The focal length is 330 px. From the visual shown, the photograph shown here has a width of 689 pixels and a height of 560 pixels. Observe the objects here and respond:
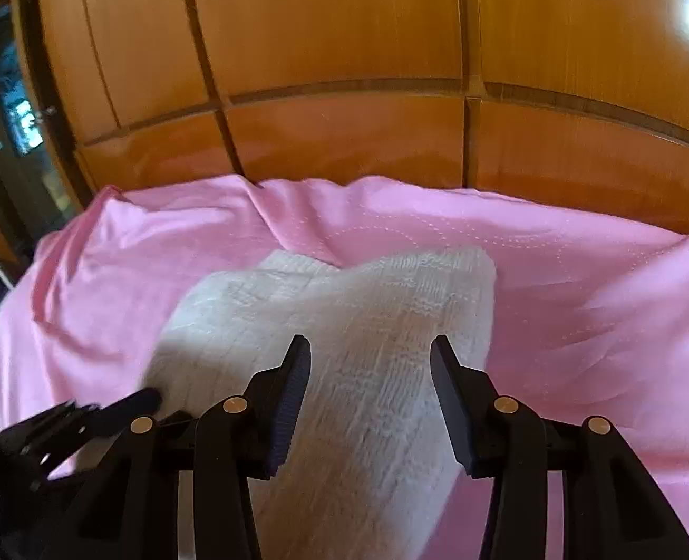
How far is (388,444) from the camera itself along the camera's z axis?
13.8 cm

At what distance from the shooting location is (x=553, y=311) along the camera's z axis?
0.232 meters

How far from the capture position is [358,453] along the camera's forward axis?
0.138 m

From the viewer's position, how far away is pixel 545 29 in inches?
8.08

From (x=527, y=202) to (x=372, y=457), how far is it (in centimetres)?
32.9

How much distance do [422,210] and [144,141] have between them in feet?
2.031

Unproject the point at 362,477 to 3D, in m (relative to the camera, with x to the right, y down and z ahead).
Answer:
(0.006, 0.091, 0.130)

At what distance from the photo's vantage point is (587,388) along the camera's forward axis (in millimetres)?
182

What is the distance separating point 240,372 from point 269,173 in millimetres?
418

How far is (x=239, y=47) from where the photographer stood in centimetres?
35.2

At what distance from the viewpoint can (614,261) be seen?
249mm

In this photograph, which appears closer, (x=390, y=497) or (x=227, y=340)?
(x=390, y=497)

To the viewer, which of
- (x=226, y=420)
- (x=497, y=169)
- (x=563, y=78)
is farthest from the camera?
(x=497, y=169)

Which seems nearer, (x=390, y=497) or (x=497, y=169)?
(x=390, y=497)

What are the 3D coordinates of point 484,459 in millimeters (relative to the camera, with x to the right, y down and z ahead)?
(32, 43, 64)

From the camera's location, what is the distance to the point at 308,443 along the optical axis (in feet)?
0.481

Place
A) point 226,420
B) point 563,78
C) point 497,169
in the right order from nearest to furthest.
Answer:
point 226,420
point 563,78
point 497,169

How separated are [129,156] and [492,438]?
0.875 metres

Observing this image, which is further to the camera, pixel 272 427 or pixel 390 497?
pixel 390 497

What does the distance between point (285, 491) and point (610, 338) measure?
26.0 centimetres

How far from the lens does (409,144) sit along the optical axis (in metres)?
0.391

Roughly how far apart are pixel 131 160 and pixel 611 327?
0.941 metres

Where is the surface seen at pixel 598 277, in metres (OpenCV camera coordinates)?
(0.241, 0.000, 0.243)
